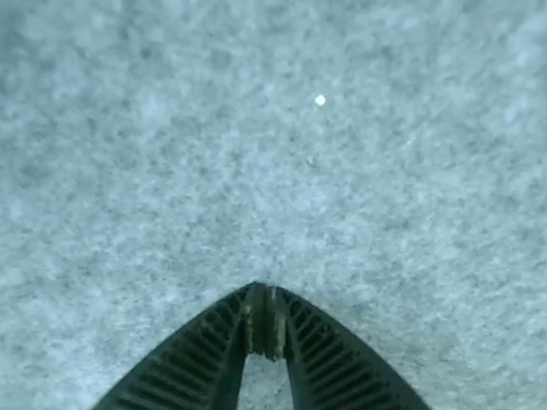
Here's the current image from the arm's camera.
Quick one: depth of point column 340, row 89, in inches?

3.7

Estimate the distance between the camera and point column 95, row 35. Measure in inches.

3.7

At what distance from the camera does point column 104, row 282 appear, in inches?

4.6

Say the depth of point column 291, row 291. Measure in inches.

4.5

